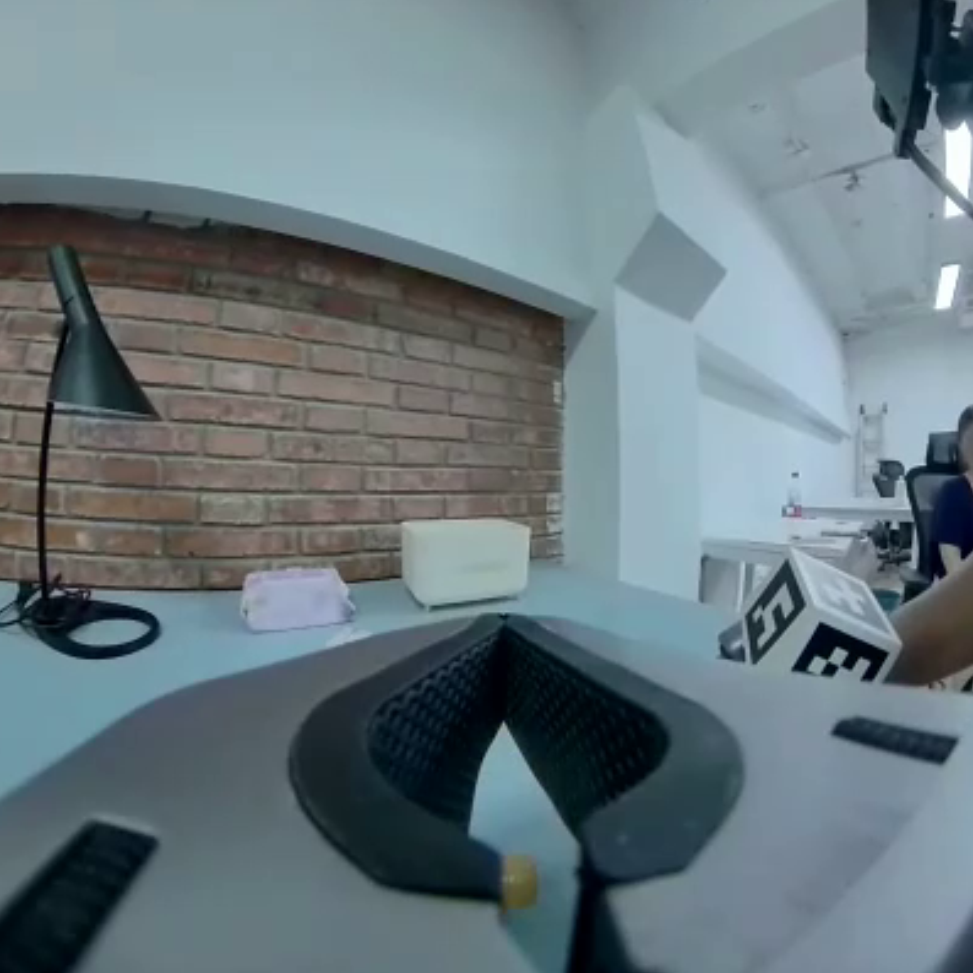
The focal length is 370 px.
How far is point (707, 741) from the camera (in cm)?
4.5
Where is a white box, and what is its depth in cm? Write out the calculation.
Position in the image: (471, 560)
Endpoints: (403, 563), (528, 563)
Span in the image = 528 - 403 = 125 px
Physical span ≈ 20.9 cm
Distance = focal length × physical span / span in the image = 370 × 20.9 / 125 = 61.9 cm
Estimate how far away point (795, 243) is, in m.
2.611
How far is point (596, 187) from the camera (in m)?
0.920
